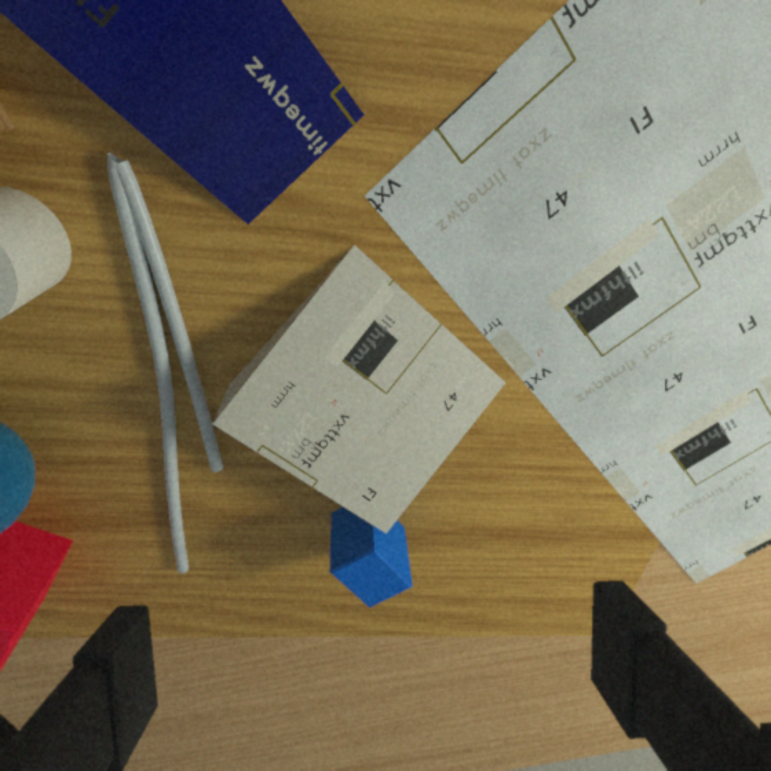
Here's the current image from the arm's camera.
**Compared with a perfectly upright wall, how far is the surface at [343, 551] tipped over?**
approximately 0°

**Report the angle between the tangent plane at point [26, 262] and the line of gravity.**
approximately 0°

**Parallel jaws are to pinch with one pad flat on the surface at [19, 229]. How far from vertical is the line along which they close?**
approximately 90°

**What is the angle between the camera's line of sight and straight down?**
approximately 30°

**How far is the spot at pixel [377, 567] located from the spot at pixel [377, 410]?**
approximately 7 centimetres

